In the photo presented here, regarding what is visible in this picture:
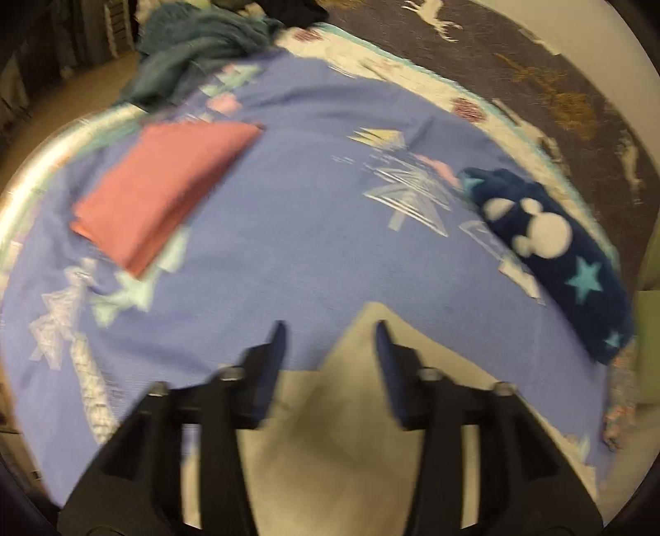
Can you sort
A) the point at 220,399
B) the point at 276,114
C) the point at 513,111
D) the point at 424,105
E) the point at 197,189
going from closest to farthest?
the point at 220,399 → the point at 197,189 → the point at 276,114 → the point at 424,105 → the point at 513,111

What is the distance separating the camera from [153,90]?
358 millimetres

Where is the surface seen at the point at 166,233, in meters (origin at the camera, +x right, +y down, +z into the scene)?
(-0.188, -0.032, 0.246)

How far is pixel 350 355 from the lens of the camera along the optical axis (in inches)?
5.69

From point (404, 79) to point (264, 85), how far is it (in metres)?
0.32

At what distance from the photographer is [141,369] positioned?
0.14m

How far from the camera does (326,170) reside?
26.4 centimetres

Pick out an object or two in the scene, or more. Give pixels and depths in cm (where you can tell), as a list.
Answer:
- crumpled teal garment (198, 45)
- grey garment (330, 433): 11.8 cm

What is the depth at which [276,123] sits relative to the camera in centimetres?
35.4

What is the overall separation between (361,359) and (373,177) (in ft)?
0.61

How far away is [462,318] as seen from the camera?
17.3 centimetres

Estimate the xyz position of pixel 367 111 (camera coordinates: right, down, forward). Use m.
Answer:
(0.067, -0.274, 0.399)

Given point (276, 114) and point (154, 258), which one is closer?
point (154, 258)

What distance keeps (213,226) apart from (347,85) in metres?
0.40

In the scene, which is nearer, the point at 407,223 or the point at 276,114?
the point at 407,223

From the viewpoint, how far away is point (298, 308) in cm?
17.0

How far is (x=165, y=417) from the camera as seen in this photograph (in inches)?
2.15

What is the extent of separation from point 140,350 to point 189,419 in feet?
0.46
